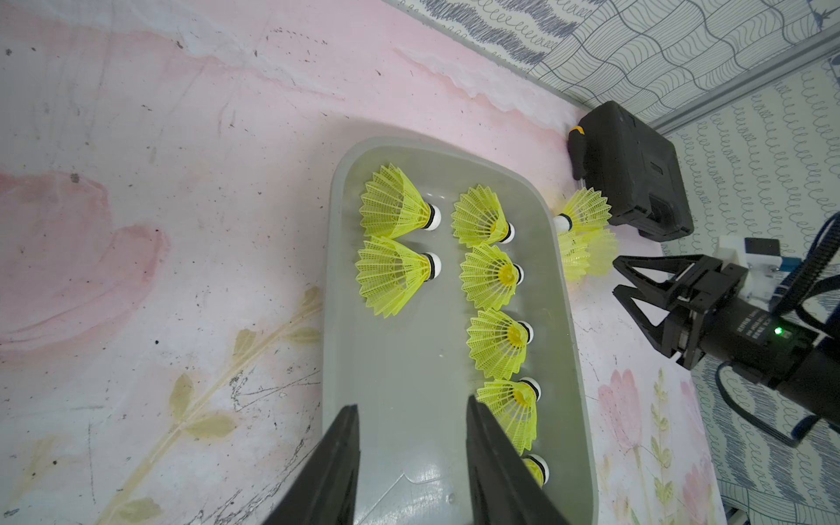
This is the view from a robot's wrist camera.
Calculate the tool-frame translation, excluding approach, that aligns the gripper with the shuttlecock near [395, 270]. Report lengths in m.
Move the gripper 0.015 metres to the left and 0.032 metres down.
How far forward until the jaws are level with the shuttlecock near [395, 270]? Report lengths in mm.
That'd be 149 millimetres.
